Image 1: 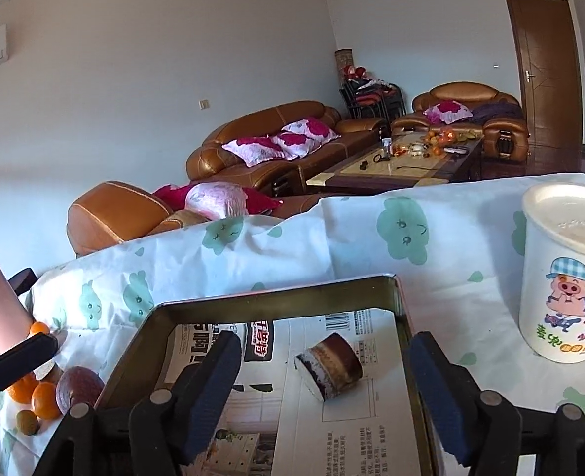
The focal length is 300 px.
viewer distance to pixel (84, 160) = 1.91 m.
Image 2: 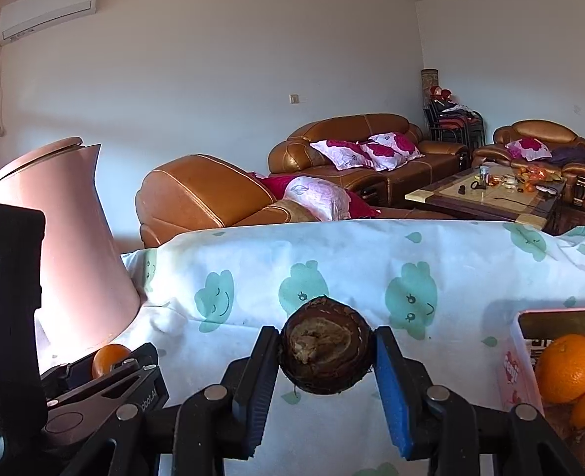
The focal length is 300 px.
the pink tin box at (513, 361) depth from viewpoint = 0.14 m.
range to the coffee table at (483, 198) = 1.37 m.
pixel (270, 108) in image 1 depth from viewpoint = 3.03 m.
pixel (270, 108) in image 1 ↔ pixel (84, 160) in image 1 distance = 1.93 m.
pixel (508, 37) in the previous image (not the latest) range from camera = 2.45 m.
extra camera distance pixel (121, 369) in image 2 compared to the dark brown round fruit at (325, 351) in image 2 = 0.03 m.
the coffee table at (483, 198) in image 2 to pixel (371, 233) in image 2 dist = 1.47 m.
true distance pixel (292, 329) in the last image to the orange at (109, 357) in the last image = 0.15 m.
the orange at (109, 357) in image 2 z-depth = 0.17 m.
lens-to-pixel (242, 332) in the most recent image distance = 0.26 m.
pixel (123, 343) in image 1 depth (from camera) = 0.27 m.
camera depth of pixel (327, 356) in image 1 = 0.16 m.
